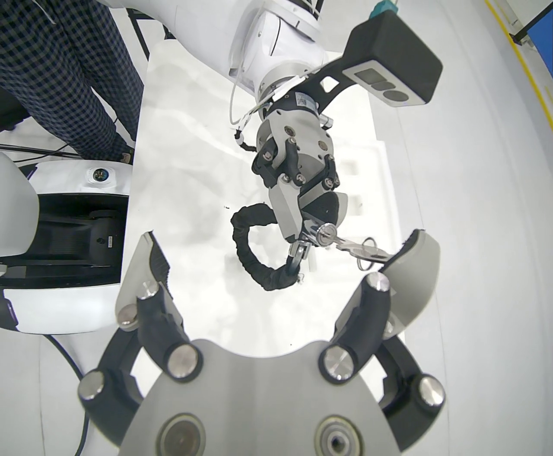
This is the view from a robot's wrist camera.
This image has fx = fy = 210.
Of the two, point column 440, row 71 and point column 354, row 184, which is closest to the camera? -> Point column 440, row 71, I think.
Which has more distance from the camera: point column 74, row 127 or point column 382, row 41? -> Point column 74, row 127 is deeper.
I'd like to know how much farther point column 481, row 354 is than point column 225, row 52 from where the camera is. Use centimetres. -> By about 77.6 cm.
For this image, is point column 476, row 256 less than 70 cm away from the camera? Write 1 for yes and 0 for no. -> 0
Can you measure point column 476, row 256 to point column 440, row 71, in centimetres? -> About 155.0 cm apart.
Measure the straight-line distance from point column 354, row 184 to point column 481, row 354. Use centimetres. -> About 143.2 cm.
